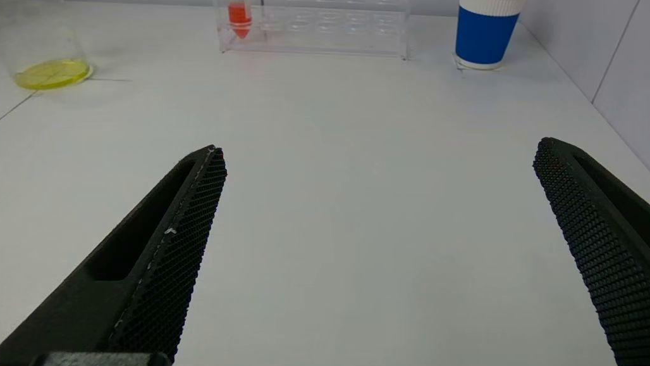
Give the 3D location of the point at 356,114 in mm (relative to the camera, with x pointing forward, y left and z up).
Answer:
(407, -32, 68)

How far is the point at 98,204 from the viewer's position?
12.25 inches

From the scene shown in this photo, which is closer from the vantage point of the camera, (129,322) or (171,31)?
(129,322)

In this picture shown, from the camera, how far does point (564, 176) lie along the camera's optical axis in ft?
0.339

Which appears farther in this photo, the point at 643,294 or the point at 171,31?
the point at 171,31

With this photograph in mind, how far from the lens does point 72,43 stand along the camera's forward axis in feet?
1.463

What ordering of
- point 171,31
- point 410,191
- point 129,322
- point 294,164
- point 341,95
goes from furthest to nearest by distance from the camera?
1. point 171,31
2. point 341,95
3. point 294,164
4. point 410,191
5. point 129,322

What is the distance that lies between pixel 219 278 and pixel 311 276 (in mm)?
57

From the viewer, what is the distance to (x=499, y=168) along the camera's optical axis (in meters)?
0.343

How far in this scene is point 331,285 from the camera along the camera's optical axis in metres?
0.255

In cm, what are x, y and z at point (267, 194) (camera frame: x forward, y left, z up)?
(31.9, 4.4, -0.8)

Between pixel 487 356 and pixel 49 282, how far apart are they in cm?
26.0

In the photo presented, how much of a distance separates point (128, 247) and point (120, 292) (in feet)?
0.055

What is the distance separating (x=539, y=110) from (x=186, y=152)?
13.83 inches

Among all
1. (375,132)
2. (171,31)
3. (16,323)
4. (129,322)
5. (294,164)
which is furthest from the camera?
(171,31)

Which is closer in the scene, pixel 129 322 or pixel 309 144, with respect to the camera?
pixel 129 322

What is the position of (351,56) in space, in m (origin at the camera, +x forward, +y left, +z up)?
(0.513, -0.035, 0.159)

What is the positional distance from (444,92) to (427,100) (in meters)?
0.031

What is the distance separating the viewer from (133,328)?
0.074 m

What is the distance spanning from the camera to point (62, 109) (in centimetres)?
41.6

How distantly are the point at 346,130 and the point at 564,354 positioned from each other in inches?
9.73

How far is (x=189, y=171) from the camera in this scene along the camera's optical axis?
0.114 m

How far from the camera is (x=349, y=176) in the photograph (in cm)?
33.4
